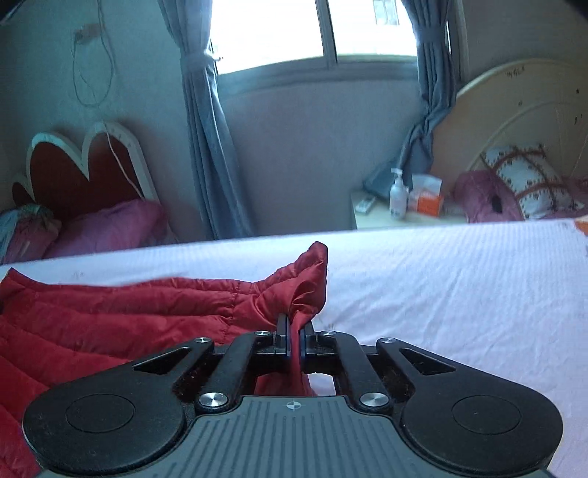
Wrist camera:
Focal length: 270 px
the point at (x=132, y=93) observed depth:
38 inches.
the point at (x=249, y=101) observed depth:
40 inches.
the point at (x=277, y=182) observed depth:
48 inches.
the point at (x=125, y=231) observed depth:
43 inches.
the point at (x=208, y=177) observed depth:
41 inches.
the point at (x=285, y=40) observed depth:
35 inches.
